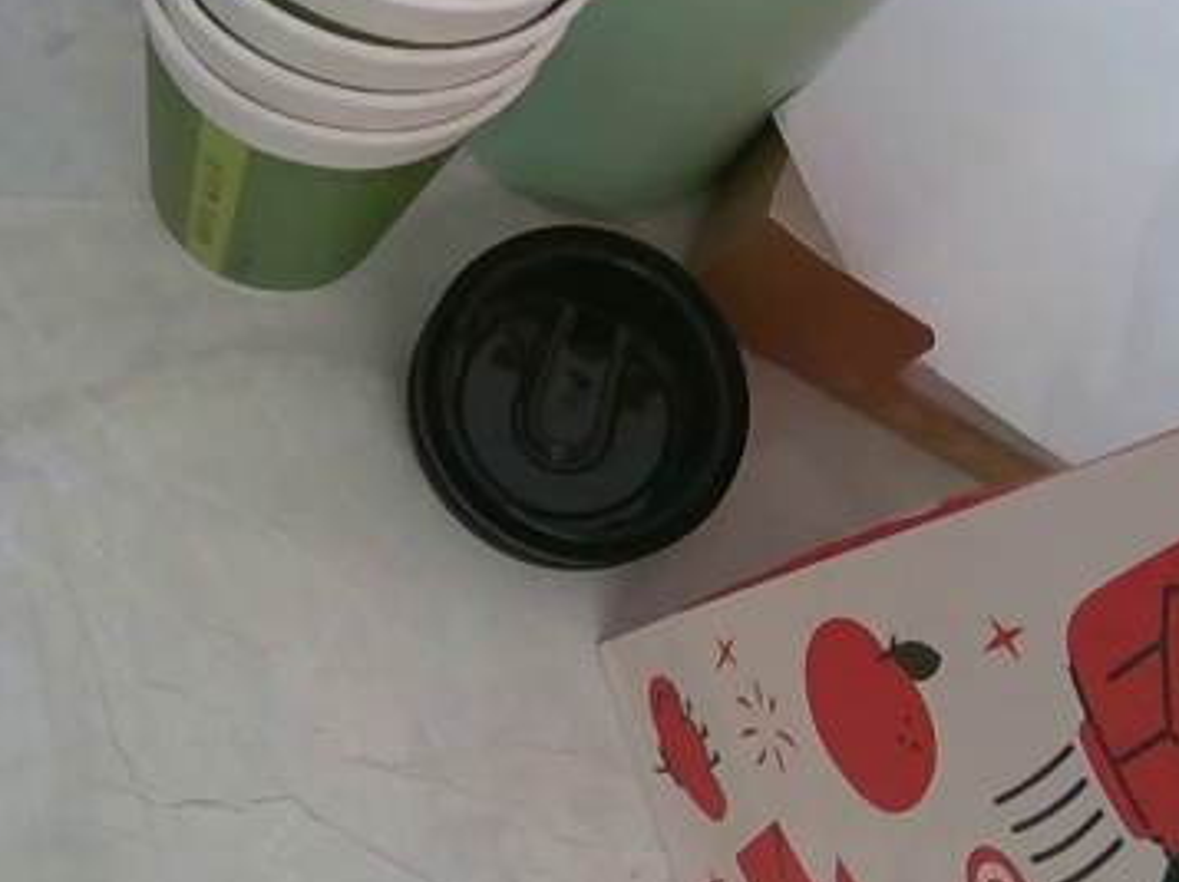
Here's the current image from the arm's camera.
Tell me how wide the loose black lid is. 91 millimetres
